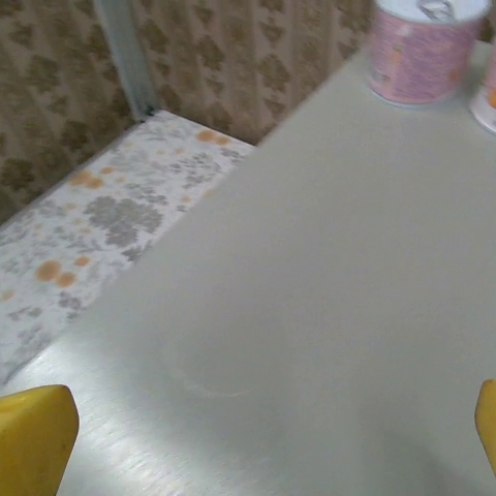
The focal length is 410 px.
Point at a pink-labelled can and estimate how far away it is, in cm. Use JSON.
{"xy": [421, 38], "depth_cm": 26.1}
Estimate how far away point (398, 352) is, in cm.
18.8
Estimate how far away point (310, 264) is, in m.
0.220
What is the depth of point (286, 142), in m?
0.283
